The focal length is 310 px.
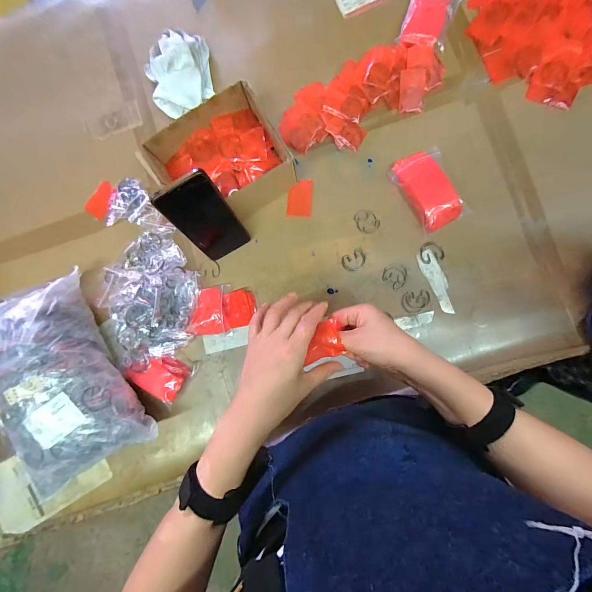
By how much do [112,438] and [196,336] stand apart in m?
0.18

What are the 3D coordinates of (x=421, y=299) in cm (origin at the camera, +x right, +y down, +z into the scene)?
(20.5, 0.6, 50.1)

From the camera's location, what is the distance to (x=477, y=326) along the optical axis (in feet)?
1.62

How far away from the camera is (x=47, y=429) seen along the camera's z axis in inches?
16.59

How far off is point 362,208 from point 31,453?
1.997ft

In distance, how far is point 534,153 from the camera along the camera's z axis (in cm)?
49.7

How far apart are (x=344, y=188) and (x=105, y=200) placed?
43.2 cm

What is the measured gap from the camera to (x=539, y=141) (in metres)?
0.50

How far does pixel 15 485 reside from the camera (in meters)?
0.53

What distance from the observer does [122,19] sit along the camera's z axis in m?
0.57

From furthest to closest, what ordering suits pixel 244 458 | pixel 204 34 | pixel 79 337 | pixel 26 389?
pixel 204 34, pixel 79 337, pixel 26 389, pixel 244 458

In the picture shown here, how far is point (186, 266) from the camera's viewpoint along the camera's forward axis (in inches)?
20.85

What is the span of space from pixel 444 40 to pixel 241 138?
0.37 metres

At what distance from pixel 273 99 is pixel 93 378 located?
20.96 inches

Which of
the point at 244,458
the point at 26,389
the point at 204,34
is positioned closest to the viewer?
the point at 244,458

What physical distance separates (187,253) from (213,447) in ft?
1.10

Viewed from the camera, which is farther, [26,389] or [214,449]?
[26,389]

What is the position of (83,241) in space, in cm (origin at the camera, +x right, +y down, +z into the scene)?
(-41.5, -10.6, 60.0)

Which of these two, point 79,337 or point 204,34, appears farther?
point 204,34

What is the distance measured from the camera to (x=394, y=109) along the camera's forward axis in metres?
0.51

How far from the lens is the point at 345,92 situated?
0.51 m

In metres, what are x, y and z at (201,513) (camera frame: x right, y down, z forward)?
(-0.091, 0.210, 0.297)

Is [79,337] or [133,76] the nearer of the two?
[79,337]
